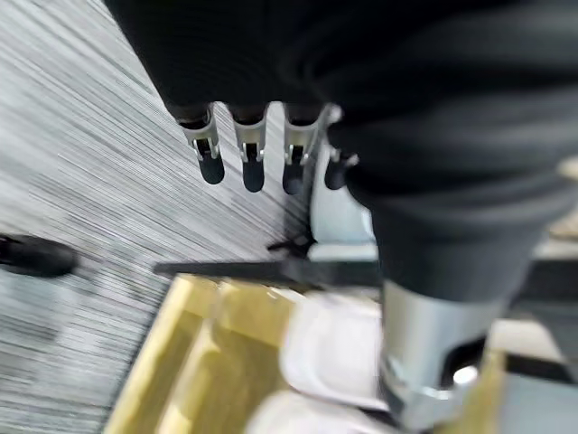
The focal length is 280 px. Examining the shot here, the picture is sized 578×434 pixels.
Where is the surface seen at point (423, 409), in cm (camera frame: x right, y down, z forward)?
(3.5, 4.8, 7.8)

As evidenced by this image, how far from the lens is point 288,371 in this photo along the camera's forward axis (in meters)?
0.239

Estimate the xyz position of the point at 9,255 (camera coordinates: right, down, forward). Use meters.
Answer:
(-0.425, 0.031, 0.414)

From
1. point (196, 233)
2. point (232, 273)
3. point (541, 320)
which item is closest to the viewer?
point (541, 320)

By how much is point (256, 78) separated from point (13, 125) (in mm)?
630

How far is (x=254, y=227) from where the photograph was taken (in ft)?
2.491

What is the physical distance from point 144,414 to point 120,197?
0.399m

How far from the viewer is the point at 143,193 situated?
1.937ft

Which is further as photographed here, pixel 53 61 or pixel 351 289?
pixel 53 61

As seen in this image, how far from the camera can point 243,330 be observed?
1.326 feet

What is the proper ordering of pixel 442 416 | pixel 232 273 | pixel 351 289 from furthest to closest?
pixel 232 273
pixel 351 289
pixel 442 416

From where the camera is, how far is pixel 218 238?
692mm

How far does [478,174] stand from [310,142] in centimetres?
10.6

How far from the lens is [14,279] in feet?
1.513

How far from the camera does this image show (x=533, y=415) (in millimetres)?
267

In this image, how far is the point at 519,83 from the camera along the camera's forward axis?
0.129ft

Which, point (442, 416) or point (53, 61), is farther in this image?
point (53, 61)

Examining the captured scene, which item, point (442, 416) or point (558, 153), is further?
point (442, 416)

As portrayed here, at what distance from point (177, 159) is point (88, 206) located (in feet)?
0.658

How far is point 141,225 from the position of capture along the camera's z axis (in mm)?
586

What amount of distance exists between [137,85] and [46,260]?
388 mm

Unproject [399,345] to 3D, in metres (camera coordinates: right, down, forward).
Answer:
(0.026, 0.028, 0.073)

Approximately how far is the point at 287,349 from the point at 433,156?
22.5 centimetres
